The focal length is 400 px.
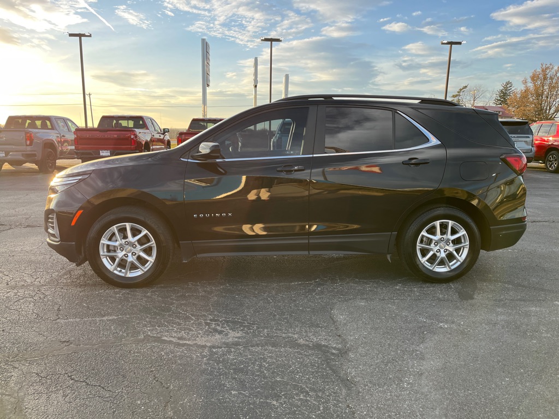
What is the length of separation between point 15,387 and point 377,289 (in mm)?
2974

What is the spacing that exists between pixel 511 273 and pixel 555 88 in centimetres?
5078

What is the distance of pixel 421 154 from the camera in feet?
12.8

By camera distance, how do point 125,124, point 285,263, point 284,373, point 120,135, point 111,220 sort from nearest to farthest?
point 284,373 < point 111,220 < point 285,263 < point 120,135 < point 125,124

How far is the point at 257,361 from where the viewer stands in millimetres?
2637

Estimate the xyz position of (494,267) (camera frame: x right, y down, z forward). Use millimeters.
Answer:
(2496, 674, 4594)

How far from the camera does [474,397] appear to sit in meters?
2.28

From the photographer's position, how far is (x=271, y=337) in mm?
2959

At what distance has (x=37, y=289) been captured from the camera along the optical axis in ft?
12.7

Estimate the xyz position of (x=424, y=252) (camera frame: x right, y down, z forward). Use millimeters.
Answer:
(1501, 448, 4090)

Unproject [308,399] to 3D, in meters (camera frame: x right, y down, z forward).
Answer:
(0.17, 1.09, 2.27)

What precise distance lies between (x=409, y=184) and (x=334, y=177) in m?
0.75

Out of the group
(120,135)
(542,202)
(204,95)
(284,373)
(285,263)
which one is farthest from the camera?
(204,95)

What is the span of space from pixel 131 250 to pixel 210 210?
87cm

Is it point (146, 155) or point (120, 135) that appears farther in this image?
point (120, 135)

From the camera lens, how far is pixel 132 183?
373 centimetres

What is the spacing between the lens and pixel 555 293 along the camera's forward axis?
3.84 m

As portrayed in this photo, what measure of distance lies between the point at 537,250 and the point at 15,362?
5.86 m

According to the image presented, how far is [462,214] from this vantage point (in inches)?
157

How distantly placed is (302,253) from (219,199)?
97cm

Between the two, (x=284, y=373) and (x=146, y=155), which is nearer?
(x=284, y=373)

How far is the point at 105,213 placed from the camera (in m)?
3.83
